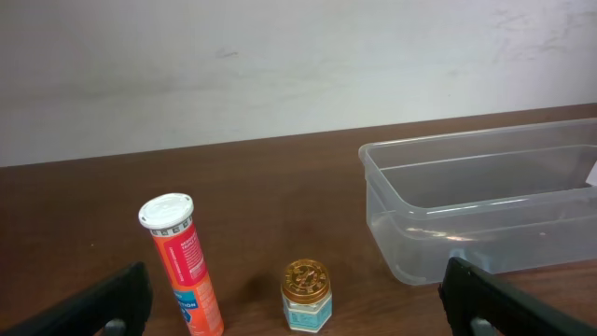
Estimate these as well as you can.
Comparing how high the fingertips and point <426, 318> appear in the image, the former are higher.
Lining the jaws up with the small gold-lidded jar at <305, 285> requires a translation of 0.006 metres to the right and 0.116 metres down.
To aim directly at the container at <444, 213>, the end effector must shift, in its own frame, down.
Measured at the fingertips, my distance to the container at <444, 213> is 0.193 metres.
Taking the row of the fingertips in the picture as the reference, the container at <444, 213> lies above it.
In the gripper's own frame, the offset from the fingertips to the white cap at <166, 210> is 0.086 metres to the left, 0.039 metres down and 0.094 metres forward.
